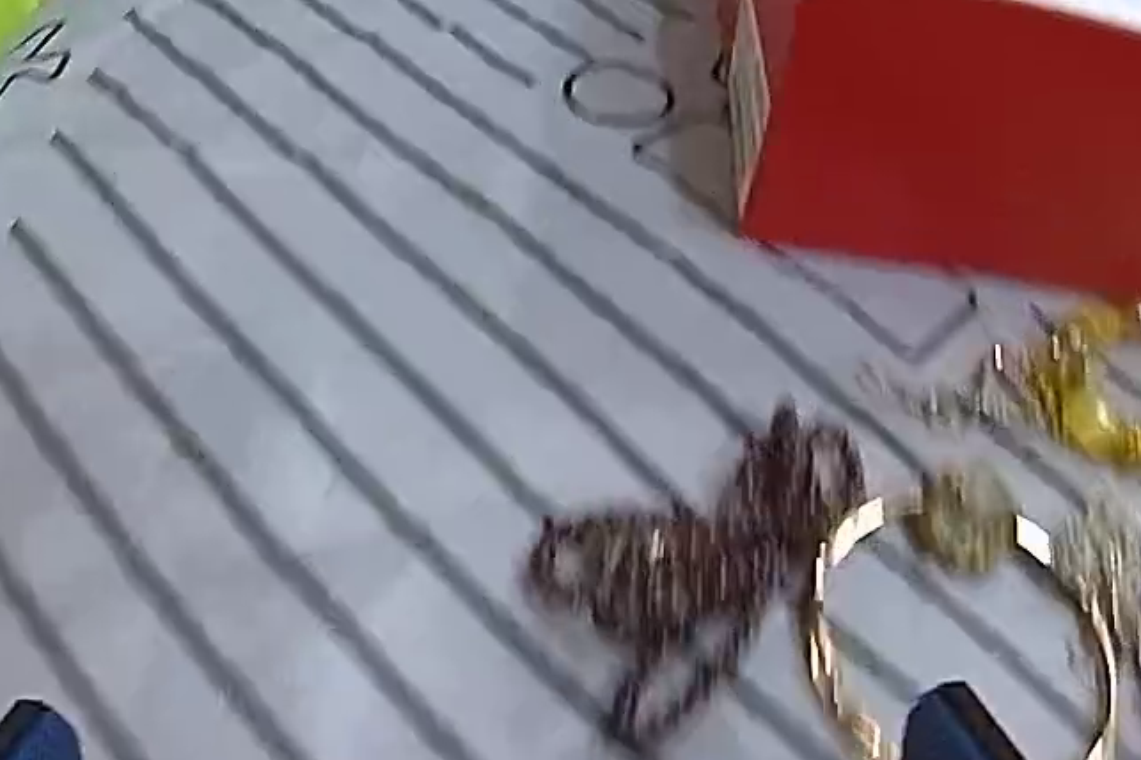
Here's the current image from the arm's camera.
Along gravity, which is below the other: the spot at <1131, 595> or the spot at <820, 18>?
the spot at <1131, 595>
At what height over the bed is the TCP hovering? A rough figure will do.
29 millimeters
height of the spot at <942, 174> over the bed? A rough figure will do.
31 millimeters
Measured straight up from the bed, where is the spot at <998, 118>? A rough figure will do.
47 millimeters
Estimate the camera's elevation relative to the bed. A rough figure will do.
152 millimeters
